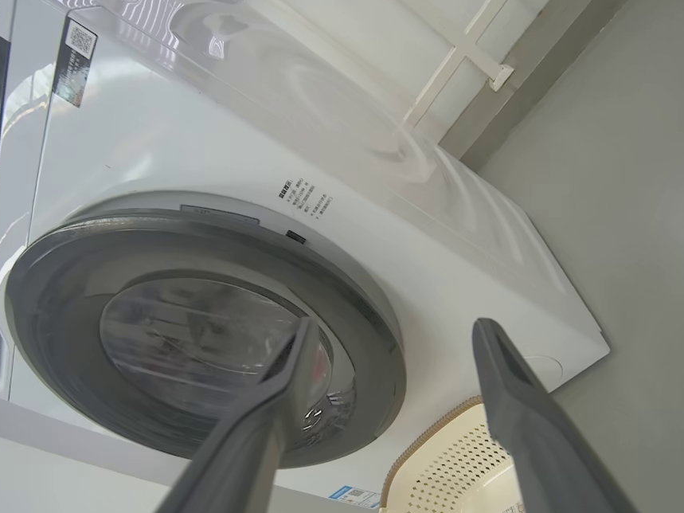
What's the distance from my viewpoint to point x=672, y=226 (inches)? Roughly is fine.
I'd say 20 in.
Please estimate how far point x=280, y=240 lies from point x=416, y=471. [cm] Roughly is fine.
I'd say 46 cm.
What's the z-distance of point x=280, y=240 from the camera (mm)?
Around 372 mm.
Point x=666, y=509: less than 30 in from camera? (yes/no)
Yes
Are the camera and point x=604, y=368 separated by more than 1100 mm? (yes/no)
No
